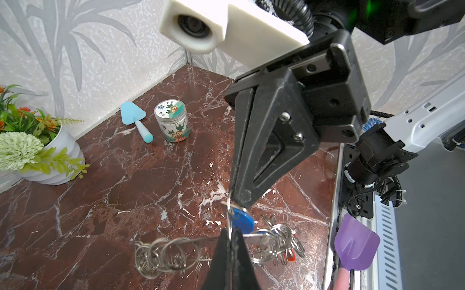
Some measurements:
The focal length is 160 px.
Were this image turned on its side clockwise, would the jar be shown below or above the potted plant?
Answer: below
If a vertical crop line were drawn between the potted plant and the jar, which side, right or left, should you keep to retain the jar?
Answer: right
